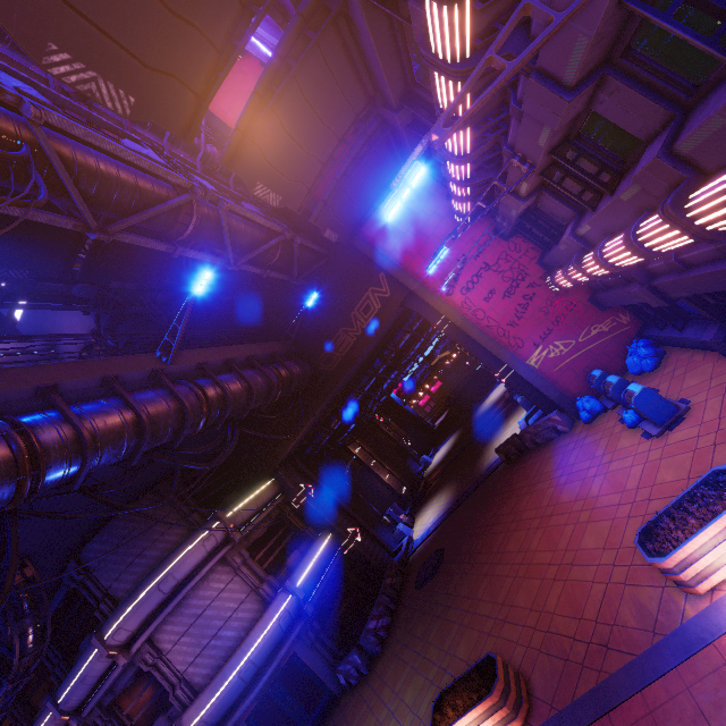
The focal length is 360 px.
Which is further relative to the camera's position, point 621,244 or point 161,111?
point 621,244

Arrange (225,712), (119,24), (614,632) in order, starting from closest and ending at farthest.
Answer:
(119,24)
(614,632)
(225,712)

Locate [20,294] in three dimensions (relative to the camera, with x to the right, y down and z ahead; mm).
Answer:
(-15178, -3046, 16109)

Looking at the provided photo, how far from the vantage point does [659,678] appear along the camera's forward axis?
5.85 m

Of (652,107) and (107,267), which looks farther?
(107,267)

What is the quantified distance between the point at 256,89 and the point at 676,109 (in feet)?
25.1

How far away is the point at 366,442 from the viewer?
3381cm

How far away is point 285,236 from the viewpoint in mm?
14562

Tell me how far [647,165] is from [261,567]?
66.6ft

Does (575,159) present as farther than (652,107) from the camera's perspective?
Yes

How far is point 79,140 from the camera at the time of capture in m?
8.66

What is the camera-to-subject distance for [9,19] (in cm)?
446

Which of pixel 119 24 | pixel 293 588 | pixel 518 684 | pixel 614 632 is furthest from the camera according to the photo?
pixel 293 588

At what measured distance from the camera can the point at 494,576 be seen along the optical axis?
12.0 m

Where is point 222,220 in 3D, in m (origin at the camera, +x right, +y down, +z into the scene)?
(-4.37, -4.44, 11.31)

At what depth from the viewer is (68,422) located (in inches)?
318

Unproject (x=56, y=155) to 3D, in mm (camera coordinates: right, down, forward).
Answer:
(-5739, -3872, 6789)

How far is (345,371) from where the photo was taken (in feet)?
64.3

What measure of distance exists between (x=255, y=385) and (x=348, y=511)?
41.0ft

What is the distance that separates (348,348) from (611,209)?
1354cm

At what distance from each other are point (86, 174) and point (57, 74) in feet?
10.3

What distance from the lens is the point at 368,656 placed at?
1535 centimetres

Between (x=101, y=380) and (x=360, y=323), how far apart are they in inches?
475
